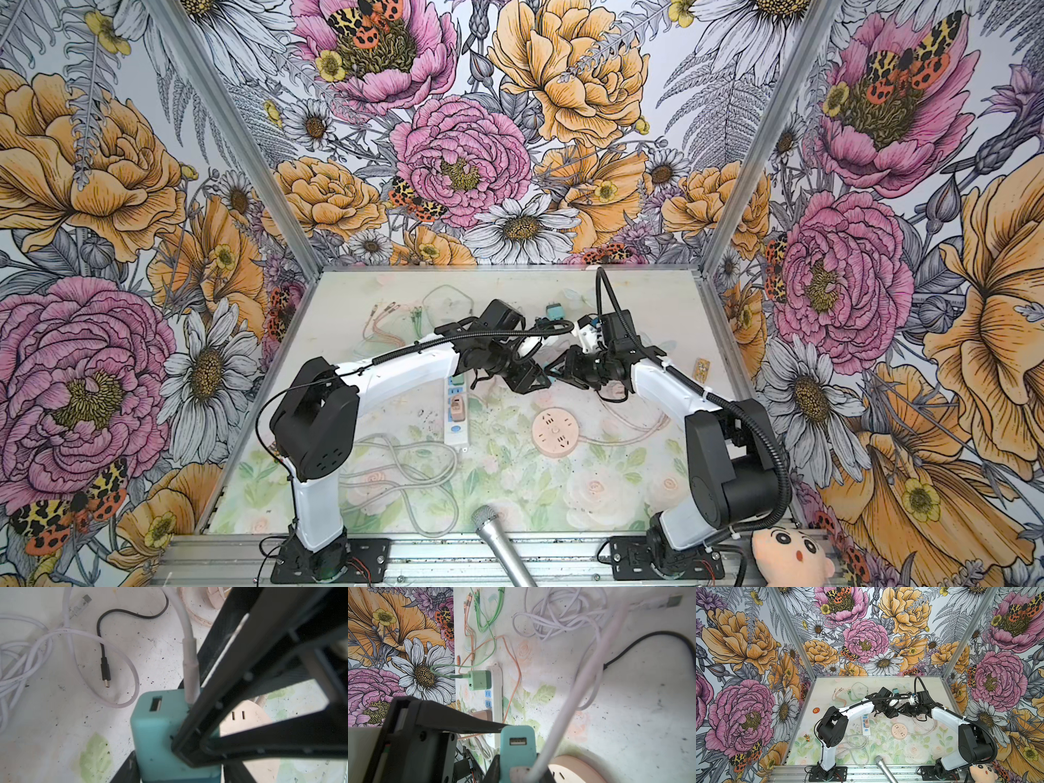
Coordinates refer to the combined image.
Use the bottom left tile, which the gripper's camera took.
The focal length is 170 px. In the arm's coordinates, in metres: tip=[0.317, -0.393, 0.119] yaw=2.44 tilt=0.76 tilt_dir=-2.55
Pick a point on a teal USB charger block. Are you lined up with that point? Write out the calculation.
Teal USB charger block: at (156, 740)
Spot straight below the gripper: (182, 761)
Gap right in the image ≈ -0.017 m
Gap up in the image ≈ 0.013 m
Image right, in the arm's axes = (cos(yaw), sin(yaw)) = (cos(2.44), sin(2.44)) = (-0.764, 0.645)
Image up, in the arm's axes = (-sin(yaw), cos(yaw)) = (-0.645, -0.764)
Move = gap right × image right + gap up × image up = -0.017 × (-0.764, 0.645) + 0.013 × (-0.645, -0.764) = (0.005, -0.021) m
New position = tip + move = (0.317, -0.393) + (0.005, -0.021) = (0.322, -0.414) m
Distance to move = √(0.005² + (-0.021)²) = 0.022 m
Lined up (within 0.02 m)? 0.022 ≥ 0.02, so no
